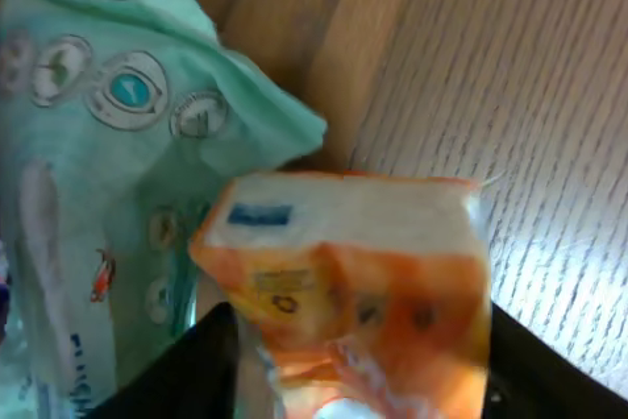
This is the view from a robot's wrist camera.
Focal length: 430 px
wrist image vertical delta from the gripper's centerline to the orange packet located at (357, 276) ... 2.6 centimetres up
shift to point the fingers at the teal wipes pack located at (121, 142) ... 4.4 centimetres left / 4.2 centimetres up
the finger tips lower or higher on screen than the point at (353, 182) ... lower
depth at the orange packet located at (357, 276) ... 7.2 centimetres
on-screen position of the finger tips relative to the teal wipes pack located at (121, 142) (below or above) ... below
